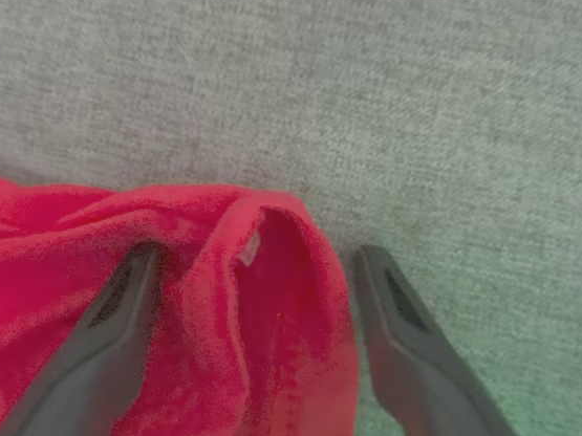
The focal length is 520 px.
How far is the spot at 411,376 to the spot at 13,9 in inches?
4.0
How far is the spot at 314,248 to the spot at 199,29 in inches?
1.9
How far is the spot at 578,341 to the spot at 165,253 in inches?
3.0
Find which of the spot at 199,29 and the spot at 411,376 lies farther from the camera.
spot at 199,29
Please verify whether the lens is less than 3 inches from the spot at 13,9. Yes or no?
No
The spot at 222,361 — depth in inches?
3.6
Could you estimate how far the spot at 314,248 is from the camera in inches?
3.6
